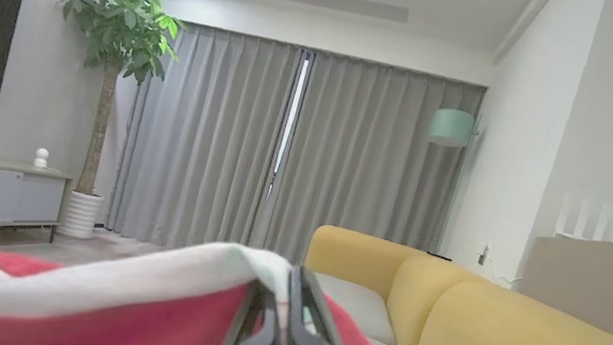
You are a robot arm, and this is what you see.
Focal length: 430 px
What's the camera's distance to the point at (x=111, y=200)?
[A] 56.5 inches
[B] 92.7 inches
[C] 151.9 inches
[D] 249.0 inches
[C]
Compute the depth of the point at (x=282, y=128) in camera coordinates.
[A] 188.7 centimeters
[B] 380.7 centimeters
[B]
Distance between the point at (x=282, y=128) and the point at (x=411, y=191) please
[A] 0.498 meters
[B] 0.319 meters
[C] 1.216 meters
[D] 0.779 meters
[C]
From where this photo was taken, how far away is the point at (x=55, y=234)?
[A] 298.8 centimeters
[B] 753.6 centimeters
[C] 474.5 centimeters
[A]
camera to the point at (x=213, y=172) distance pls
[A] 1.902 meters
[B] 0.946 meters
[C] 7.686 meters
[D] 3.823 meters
[D]
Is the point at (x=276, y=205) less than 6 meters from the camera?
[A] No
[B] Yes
[B]
